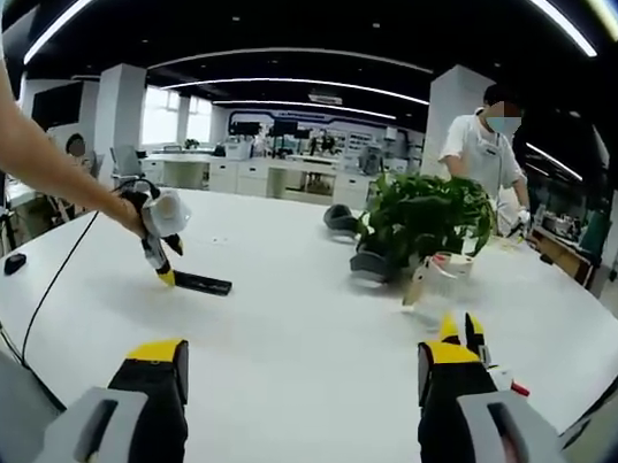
Q: Please tell me the depth of the leafy potted plant seen at (426, 221) as seen from the camera.
A: From the viewpoint of this photo, the leafy potted plant seen at (426, 221) is 50.6 centimeters away.
Q: What distance separates the point at (248, 365) from the camera?
A: Looking through the camera, the point at (248, 365) is about 30.1 centimeters away.
Q: Could you estimate how far the broad white table seen at (319, 339) is from the camera?
A: Along the camera's viewing axis, the broad white table seen at (319, 339) is 37.2 centimeters out.
